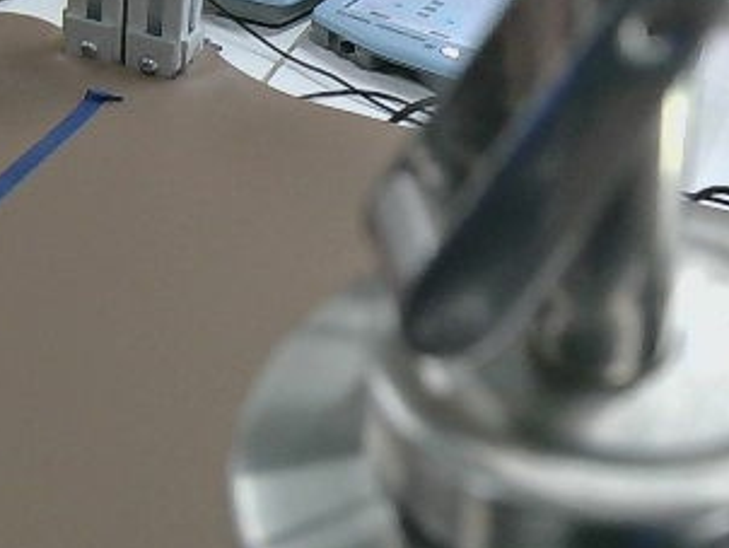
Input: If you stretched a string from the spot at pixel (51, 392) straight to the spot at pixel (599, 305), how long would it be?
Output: 31.1 cm.
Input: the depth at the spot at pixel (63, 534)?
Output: 35.2 cm.
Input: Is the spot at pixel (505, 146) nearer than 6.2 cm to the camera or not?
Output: No.
